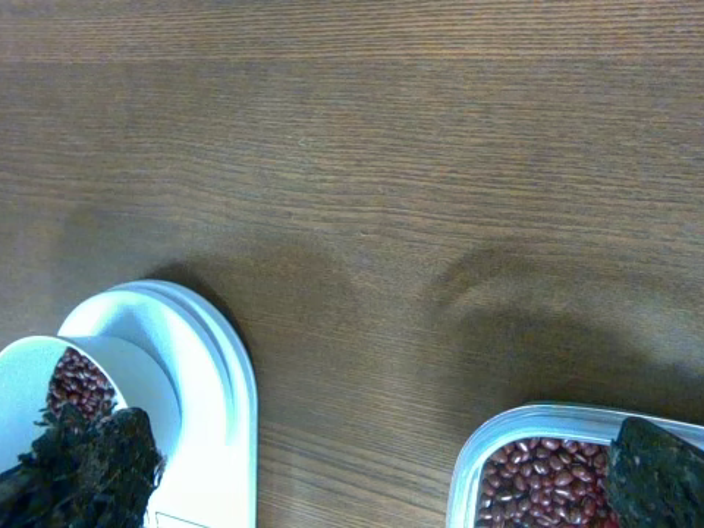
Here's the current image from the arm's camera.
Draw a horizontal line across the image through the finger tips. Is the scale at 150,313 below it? no
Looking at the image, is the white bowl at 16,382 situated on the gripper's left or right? left
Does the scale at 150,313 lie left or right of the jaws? left
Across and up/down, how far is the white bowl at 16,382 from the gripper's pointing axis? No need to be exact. left by 23 cm, down by 12 cm
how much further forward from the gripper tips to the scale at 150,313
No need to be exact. 18 cm
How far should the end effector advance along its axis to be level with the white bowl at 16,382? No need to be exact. 16 cm
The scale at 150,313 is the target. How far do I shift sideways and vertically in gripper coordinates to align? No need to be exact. left by 15 cm, down by 8 cm
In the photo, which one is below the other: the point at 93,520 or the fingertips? the point at 93,520
